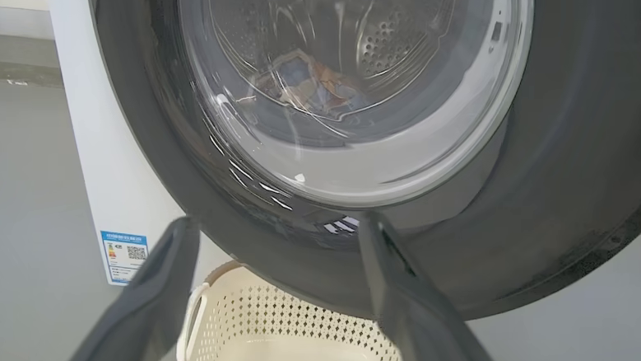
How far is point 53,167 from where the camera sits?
2.644 feet

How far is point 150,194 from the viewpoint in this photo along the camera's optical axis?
1.610 ft

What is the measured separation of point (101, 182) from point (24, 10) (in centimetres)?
95.0

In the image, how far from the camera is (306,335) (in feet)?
1.929

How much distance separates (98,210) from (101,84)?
0.597 ft

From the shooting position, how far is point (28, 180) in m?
0.764

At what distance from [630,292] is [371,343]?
1.781ft

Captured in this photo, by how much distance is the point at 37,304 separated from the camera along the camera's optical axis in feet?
1.834

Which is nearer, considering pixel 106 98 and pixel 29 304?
pixel 106 98

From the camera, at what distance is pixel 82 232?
679 millimetres

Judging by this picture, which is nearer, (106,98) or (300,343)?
(106,98)

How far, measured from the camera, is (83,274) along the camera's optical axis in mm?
614

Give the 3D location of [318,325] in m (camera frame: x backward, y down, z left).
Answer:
(-0.583, 0.204, 0.005)

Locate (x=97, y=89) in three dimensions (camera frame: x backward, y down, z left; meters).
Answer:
(-0.411, -0.098, 0.243)

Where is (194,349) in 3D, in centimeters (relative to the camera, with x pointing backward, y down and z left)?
(-44.0, 18.5, 13.9)

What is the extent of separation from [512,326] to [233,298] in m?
0.446

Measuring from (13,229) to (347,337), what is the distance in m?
0.596

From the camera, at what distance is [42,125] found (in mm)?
929

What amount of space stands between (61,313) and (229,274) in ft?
0.882

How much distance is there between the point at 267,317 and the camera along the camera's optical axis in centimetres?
57.1
